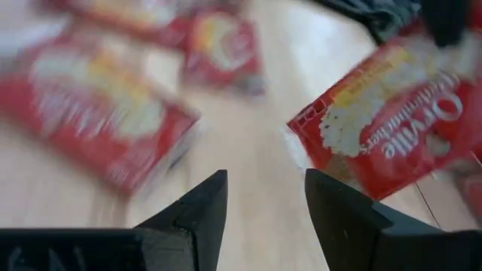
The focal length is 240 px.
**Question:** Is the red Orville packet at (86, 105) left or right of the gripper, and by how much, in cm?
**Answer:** left 13.8

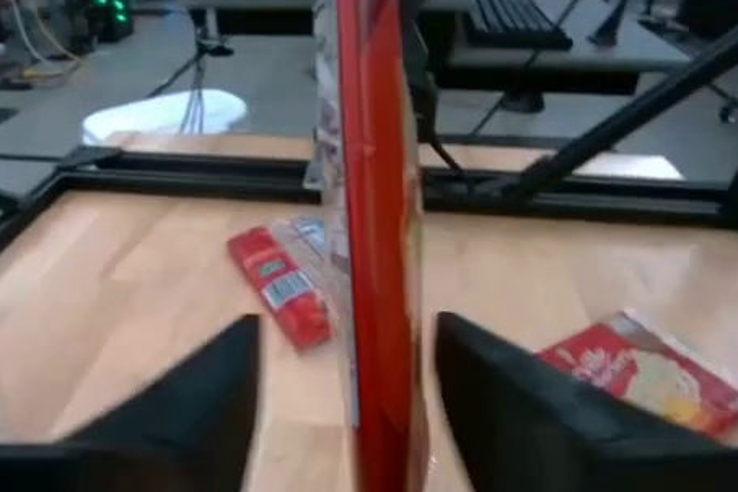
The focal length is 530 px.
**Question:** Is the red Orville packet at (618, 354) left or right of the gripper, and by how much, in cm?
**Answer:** right 21.0

